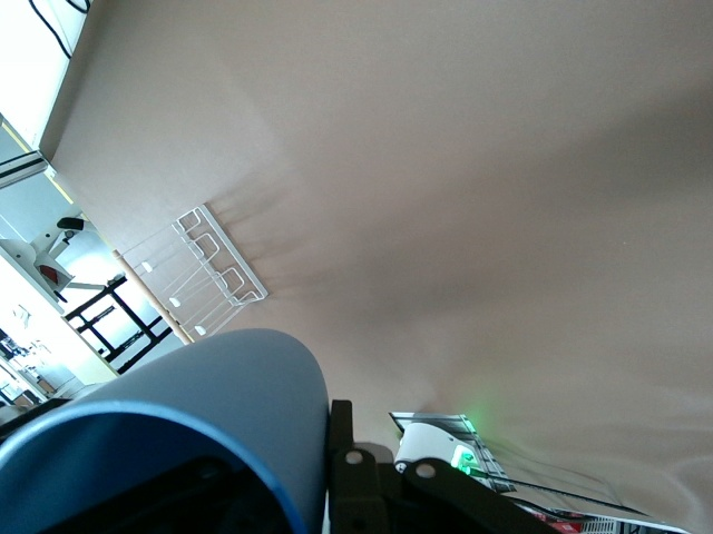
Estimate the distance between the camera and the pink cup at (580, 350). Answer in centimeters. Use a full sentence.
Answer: I can't tell, because I don't see any pink cup.
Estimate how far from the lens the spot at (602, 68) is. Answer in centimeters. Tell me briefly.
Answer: The spot at (602, 68) sits 39.2 cm from the camera.
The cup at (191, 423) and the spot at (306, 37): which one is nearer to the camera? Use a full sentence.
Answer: Checking the cup at (191, 423) against the spot at (306, 37), the one with less depth is the cup at (191, 423).
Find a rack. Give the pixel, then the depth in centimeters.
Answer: (217, 273), 93.2 cm
